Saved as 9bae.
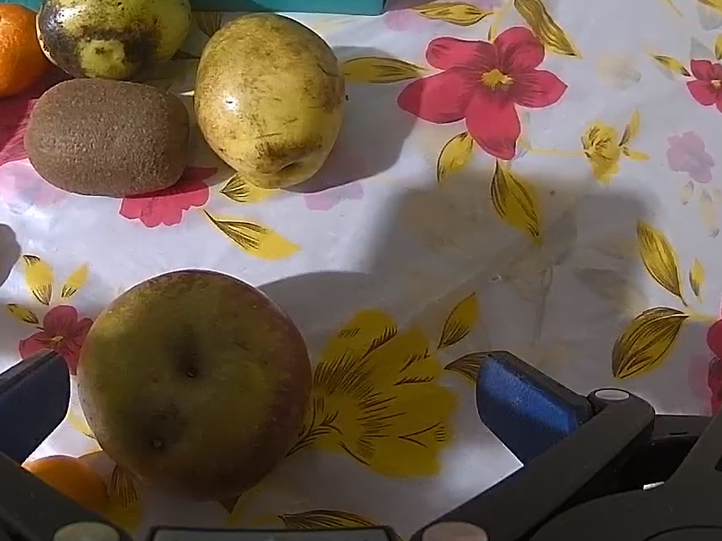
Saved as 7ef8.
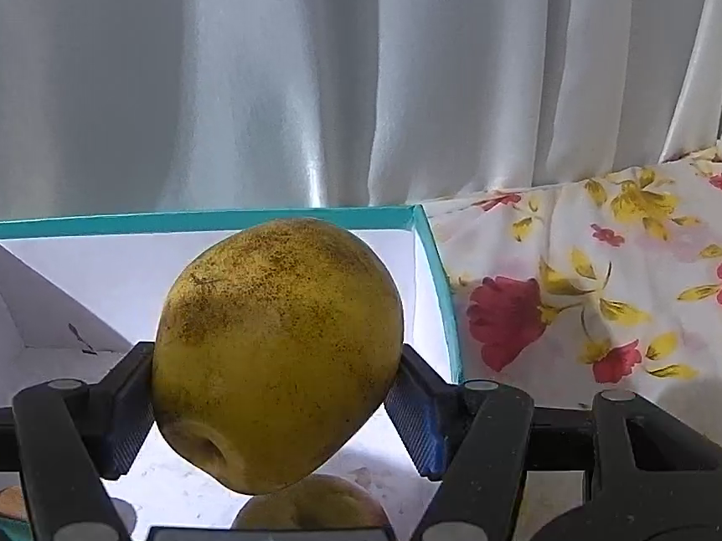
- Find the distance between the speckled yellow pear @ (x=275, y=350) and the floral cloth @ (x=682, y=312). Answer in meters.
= 0.378
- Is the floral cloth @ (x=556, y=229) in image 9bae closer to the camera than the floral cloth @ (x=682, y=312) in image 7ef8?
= yes
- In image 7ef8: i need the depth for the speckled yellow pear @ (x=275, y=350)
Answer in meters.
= 0.106
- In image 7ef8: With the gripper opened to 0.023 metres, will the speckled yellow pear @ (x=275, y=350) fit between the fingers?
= no
